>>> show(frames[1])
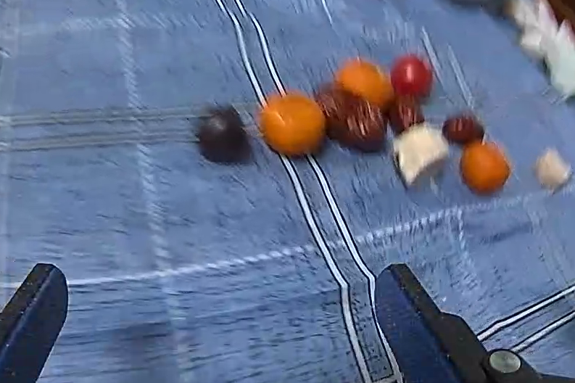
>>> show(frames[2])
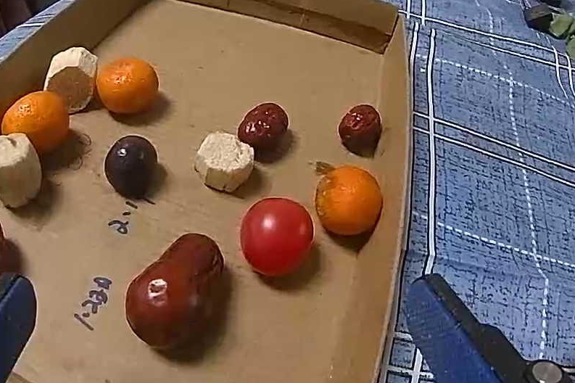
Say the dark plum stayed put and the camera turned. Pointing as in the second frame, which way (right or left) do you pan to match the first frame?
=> left
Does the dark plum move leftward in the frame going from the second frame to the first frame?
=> no
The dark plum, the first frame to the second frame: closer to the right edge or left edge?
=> left edge
